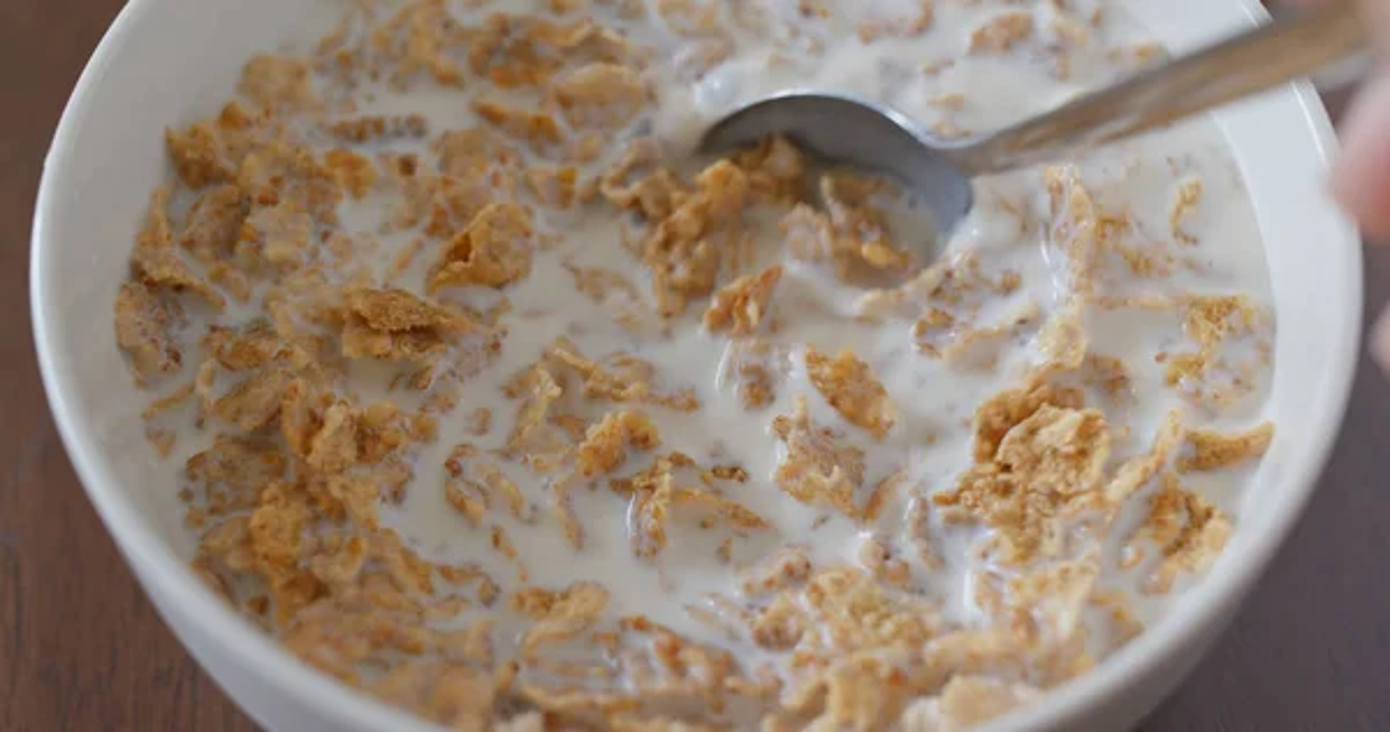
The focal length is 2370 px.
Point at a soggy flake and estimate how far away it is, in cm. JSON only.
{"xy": [1034, 482], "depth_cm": 33.1}
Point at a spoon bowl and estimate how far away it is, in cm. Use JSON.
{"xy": [856, 144], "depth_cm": 38.2}
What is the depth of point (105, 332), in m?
0.337
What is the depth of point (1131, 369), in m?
0.345
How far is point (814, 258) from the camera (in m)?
0.368
